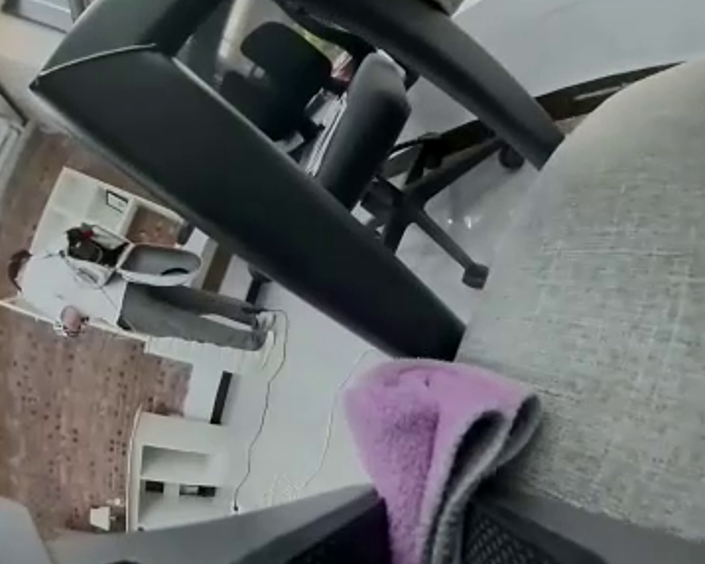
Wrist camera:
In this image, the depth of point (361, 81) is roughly 48.4 cm.
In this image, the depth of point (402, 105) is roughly 46.3 cm.
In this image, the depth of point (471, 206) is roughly 86.7 cm.
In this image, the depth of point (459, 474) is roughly 7.6 cm.
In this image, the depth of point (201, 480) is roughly 190.3 cm.
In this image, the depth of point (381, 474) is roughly 8.5 cm.
